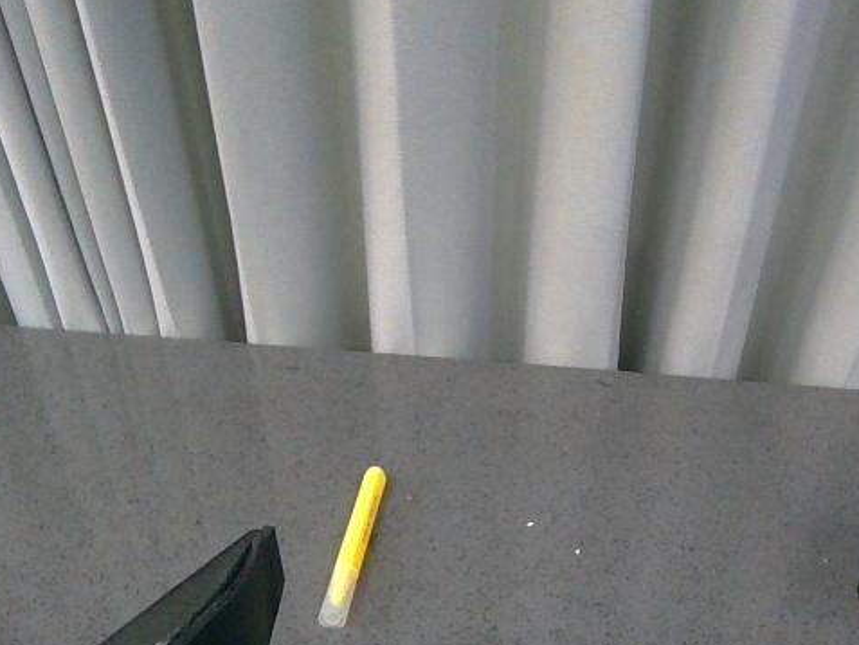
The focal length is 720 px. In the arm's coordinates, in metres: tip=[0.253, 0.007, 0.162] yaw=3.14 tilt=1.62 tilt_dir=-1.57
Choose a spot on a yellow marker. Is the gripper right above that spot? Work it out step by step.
Yellow marker: pixel (332, 617)
Where the gripper would land: below the picture
Error right in the picture ≈ -0.096 m
Error up in the picture ≈ 0.225 m
Picture right, in the arm's axes = (cos(yaw), sin(yaw)) = (cos(3.14), sin(3.14)) = (-1.000, 0.002)
Picture up, in the arm's axes = (-sin(yaw), cos(yaw)) = (-0.002, -1.000)
Move = error right * picture right + error up * picture up = -0.096 * (-1.000, 0.002) + 0.225 * (-0.002, -1.000) = (0.096, -0.225) m
New position = tip + move = (0.253, 0.007) + (0.096, -0.225) = (0.349, -0.218) m
Distance to move = sqrt(0.096^2 + (-0.225)^2) = 0.245 m
Lined up (within 0.02 m)? 0.245 >= 0.02, so no
